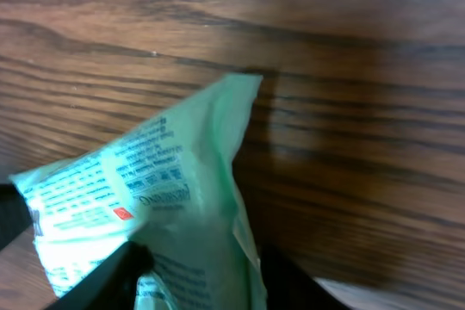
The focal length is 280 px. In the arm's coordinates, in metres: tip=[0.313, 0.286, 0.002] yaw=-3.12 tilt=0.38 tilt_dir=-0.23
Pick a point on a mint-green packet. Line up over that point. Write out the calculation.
Mint-green packet: at (146, 192)
Where the gripper would land: (201, 256)
Gap right in the picture ≈ -0.018 m
Gap up in the picture ≈ 0.022 m
Picture right, in the arm's axes = (cos(yaw), sin(yaw)) = (cos(-3.12), sin(-3.12)) = (-1.000, -0.022)
Picture up, in the arm's axes = (-sin(yaw), cos(yaw)) = (0.022, -1.000)
Move = gap right × picture right + gap up × picture up = -0.018 × (-1.000, -0.022) + 0.022 × (0.022, -1.000) = (0.018, -0.022) m
New position = tip + move = (0.313, 0.286) + (0.018, -0.022) = (0.331, 0.264) m
Length of the move = √(0.018² + (-0.022)²) = 0.028 m
Lined up before moving (within 0.02 m)? 0.028 ≥ 0.02, so no
